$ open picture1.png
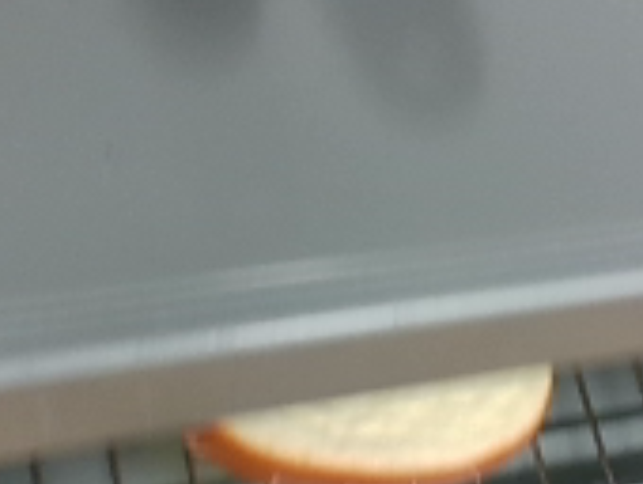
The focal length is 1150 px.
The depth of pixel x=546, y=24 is 21.3 centimetres.
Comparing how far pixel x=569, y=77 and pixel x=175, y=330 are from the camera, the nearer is pixel x=175, y=330.
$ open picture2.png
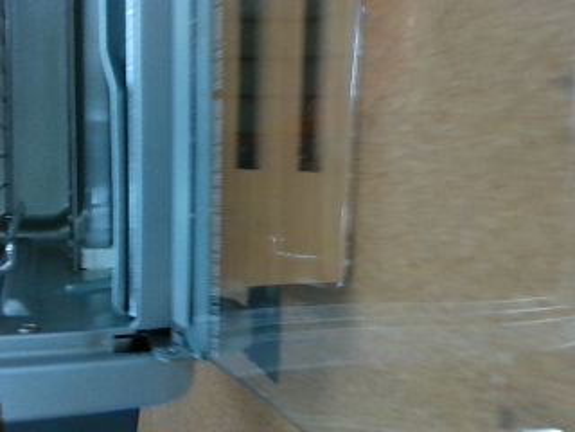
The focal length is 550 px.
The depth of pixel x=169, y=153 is 19.0 centimetres.
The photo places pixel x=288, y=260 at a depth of 21.1 centimetres.
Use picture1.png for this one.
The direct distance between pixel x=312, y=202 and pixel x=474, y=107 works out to 3.6 centimetres.
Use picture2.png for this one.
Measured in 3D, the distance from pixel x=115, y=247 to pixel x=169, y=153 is 4.1 centimetres.
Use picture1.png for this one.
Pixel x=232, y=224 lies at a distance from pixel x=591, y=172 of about 6.5 centimetres.
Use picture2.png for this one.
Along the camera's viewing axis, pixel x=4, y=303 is 20.9 centimetres out.
